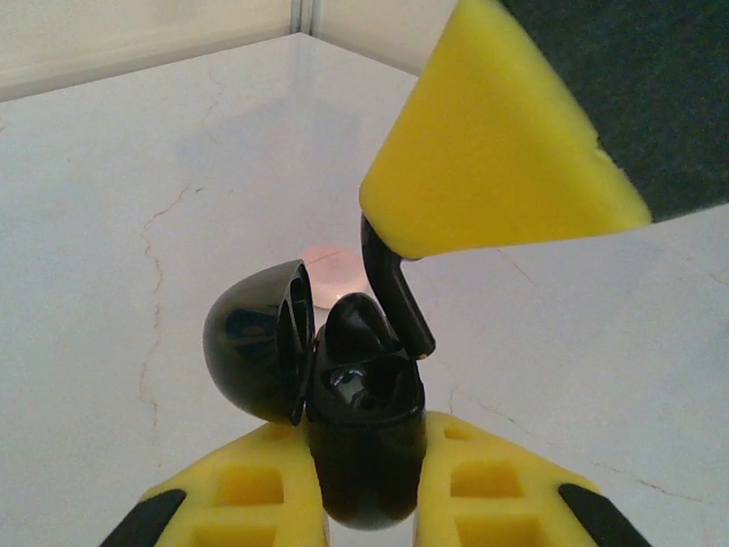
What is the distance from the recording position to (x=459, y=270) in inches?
13.29

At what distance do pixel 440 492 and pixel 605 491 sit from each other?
21.6 centimetres

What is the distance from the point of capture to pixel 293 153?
0.426m

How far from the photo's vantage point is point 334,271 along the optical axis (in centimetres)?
28.6

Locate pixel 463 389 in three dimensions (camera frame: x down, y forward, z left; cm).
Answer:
(6.9, 26.0, -5.6)

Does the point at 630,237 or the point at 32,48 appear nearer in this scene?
the point at 630,237

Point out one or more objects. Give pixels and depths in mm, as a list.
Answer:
- open charging case (365, 416): 69 mm

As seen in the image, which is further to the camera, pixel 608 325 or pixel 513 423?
pixel 608 325

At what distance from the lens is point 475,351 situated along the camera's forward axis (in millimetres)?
281

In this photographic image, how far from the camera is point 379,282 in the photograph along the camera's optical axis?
0.081m

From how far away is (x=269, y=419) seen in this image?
0.231 ft

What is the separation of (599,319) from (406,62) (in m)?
0.533

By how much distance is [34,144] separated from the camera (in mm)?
372

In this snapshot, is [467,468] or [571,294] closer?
[467,468]

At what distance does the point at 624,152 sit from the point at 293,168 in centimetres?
37.8

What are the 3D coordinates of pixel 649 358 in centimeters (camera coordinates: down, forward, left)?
(5.9, 30.1, -19.3)

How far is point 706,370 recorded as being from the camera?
30.1 cm

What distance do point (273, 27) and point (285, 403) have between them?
30.14 inches
